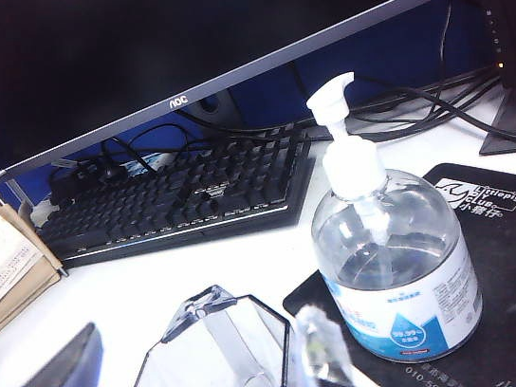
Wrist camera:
the bottle at [396, 268] offset from gripper (L/R) (cm; positive means right) = 9.0
the bottle at [396, 268] approach depth from fingertips (cm) = 10.4
